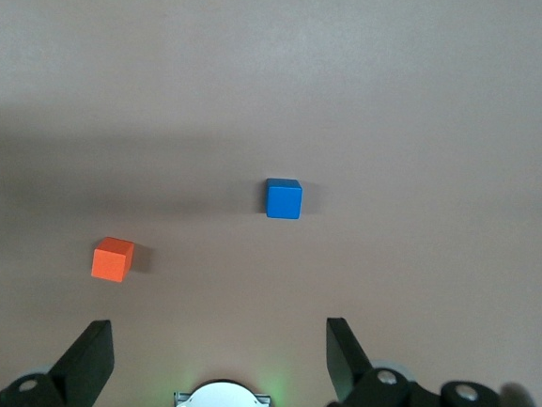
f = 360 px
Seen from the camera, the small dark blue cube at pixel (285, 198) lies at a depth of 535mm.
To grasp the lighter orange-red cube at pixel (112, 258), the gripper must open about 59mm.
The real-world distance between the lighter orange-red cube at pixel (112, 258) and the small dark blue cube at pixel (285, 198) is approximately 284mm.
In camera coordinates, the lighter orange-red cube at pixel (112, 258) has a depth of 567mm.
